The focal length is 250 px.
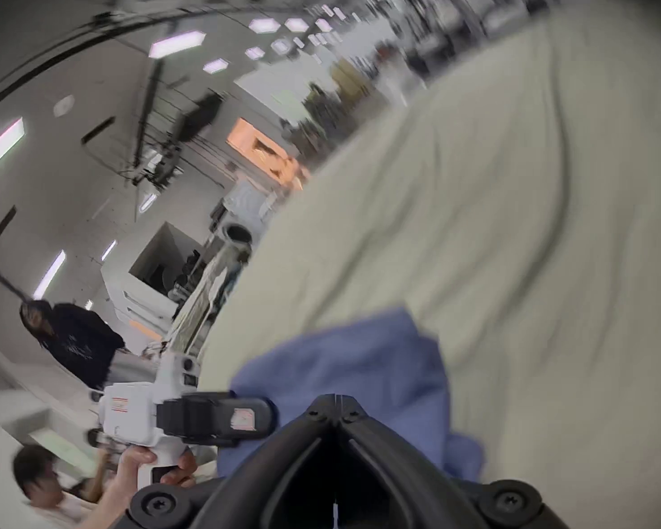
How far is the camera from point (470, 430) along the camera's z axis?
12.8 cm

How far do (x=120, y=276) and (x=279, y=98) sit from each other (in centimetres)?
680.3

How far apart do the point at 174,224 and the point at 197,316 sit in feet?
20.98

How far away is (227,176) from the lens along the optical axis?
25.303ft

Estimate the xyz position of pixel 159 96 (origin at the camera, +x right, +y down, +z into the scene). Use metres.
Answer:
(-5.309, -5.450, 5.768)

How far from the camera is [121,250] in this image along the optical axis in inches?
223.85

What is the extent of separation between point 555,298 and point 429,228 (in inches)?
6.90

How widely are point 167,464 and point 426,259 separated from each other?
0.37m

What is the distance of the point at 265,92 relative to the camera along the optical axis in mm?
6382

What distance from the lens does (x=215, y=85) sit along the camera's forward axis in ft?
20.34

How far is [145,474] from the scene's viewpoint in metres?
0.16

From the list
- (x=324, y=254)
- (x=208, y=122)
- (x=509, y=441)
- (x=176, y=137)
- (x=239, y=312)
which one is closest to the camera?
(x=509, y=441)

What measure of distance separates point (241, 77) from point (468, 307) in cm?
843.2

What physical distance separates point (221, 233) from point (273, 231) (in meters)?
2.22

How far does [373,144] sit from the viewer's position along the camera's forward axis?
2.339 feet

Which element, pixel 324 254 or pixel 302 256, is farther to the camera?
pixel 302 256

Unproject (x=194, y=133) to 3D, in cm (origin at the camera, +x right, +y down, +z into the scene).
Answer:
(-400.0, -397.5, 633.1)

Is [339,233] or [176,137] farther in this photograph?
[176,137]

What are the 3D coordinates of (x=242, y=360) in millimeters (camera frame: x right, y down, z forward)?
(-197, 211, 516)

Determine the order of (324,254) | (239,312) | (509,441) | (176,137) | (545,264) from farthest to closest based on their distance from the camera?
(176,137), (239,312), (324,254), (545,264), (509,441)

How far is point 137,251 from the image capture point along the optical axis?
19.426ft

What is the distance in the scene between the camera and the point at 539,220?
0.17 m

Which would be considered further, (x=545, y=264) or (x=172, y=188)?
(x=172, y=188)
